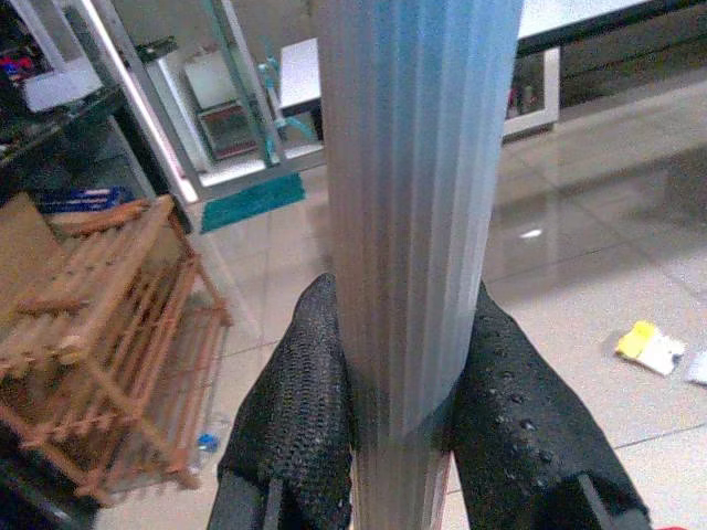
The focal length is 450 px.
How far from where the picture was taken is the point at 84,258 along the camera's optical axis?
97.6 cm

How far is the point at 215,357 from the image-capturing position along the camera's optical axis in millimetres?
1243

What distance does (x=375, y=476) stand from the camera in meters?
0.083

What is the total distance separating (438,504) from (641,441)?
88.6 cm

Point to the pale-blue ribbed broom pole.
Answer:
(414, 222)

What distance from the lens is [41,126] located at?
1146mm

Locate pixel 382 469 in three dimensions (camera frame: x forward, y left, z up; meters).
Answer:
(0.081, -0.005, -0.039)

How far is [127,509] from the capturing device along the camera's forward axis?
0.941 meters

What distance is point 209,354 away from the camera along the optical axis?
49.18 inches

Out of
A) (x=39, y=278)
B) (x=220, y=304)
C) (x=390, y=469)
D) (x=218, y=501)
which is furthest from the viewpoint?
(x=220, y=304)

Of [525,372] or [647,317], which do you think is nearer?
[525,372]

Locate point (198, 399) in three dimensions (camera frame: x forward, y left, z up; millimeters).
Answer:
(1135, 394, -368)

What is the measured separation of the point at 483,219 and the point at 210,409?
1.167m

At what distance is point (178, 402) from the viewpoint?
1147mm

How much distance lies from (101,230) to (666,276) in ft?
4.476

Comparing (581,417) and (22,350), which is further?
(22,350)

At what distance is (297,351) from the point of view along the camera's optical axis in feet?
0.237
